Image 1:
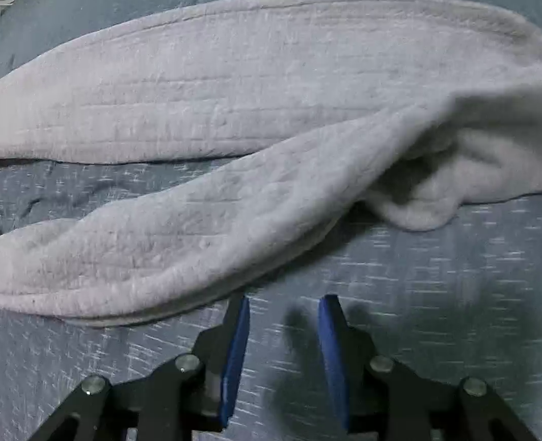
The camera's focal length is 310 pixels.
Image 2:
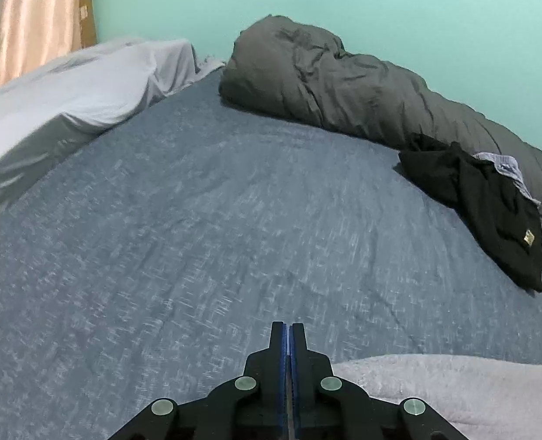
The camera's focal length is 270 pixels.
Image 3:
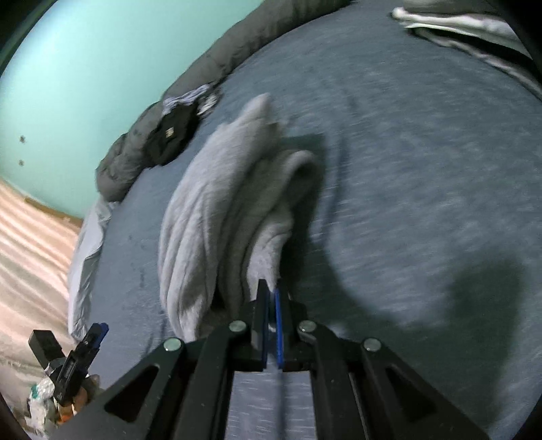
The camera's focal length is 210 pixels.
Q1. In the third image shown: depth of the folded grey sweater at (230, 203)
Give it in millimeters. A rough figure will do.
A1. about 165 mm

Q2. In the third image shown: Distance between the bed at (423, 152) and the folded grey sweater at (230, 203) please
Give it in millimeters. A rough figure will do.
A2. about 188 mm

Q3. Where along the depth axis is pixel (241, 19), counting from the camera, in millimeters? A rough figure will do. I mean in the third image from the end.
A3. about 230 mm

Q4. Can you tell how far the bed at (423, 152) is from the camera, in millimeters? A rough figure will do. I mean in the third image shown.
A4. about 151 mm

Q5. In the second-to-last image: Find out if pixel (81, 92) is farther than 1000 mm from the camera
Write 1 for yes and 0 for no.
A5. 0

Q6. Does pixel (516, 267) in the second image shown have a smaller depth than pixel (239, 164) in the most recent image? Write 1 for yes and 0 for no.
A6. 0

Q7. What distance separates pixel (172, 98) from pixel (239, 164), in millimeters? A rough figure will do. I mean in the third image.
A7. about 726 mm

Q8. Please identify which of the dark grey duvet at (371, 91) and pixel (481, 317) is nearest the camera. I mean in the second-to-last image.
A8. pixel (481, 317)

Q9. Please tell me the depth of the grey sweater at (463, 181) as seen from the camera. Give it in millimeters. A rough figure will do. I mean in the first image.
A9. about 154 mm

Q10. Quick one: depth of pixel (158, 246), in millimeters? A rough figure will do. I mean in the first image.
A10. about 179 mm

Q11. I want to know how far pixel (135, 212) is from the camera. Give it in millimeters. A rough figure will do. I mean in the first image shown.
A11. about 184 mm

